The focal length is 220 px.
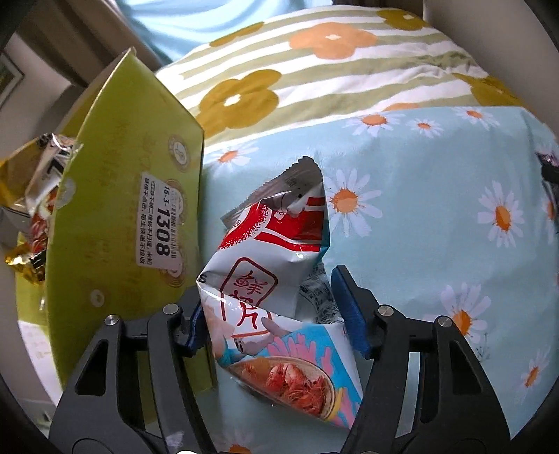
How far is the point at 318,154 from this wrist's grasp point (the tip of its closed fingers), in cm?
9.5

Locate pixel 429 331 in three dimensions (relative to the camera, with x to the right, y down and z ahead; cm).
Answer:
(6.0, 4.7, 6.1)

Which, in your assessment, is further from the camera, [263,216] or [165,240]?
[165,240]

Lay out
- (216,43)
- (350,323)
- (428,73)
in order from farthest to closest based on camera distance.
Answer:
(216,43) → (428,73) → (350,323)

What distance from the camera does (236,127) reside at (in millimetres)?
467

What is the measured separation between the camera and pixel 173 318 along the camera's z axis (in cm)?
7.0

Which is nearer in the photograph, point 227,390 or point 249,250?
point 249,250

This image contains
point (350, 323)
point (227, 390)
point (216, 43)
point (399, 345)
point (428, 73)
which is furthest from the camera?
point (216, 43)

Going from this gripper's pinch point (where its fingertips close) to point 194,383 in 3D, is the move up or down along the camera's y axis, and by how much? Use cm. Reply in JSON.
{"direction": "down", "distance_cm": 7.3}

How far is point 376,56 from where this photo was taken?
1.460 ft

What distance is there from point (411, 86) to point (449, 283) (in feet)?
1.56

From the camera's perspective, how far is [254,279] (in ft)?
0.28

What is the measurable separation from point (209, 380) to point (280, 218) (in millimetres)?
128

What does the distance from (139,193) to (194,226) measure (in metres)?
0.06

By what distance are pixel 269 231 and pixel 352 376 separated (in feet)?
0.22

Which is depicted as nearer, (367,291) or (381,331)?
(381,331)

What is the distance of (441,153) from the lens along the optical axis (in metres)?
0.13

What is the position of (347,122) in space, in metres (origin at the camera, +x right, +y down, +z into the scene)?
(0.063, -0.087, 0.181)

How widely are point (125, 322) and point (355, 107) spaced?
48.4 centimetres

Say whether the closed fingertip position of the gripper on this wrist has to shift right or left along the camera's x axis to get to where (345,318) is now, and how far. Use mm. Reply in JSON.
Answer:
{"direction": "right", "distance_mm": 30}

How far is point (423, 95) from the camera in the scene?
0.33 meters

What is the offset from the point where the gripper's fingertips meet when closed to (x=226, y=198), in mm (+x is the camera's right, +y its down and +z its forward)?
(-43, -48, 41)

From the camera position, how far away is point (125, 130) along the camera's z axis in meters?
0.09

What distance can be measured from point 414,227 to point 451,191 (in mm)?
46

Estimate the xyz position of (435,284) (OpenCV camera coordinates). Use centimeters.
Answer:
(9.9, 4.4, 10.4)

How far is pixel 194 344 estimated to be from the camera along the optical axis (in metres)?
0.07

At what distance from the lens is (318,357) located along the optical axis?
0.211 feet
